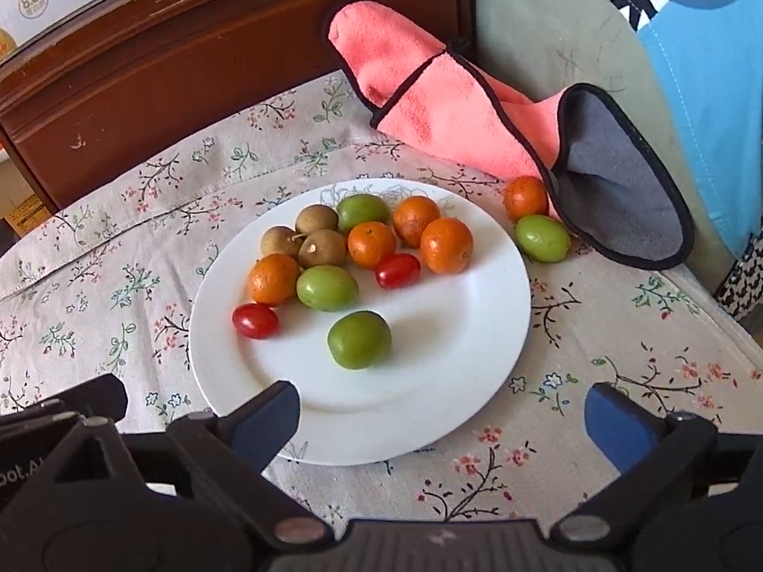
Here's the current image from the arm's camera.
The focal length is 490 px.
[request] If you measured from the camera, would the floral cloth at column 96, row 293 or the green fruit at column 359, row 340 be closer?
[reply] green fruit
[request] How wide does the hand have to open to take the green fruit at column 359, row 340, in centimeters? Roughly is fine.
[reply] 3
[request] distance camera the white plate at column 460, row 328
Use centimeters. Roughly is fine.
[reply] 27
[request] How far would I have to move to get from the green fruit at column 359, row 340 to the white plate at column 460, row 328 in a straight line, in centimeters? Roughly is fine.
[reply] 6
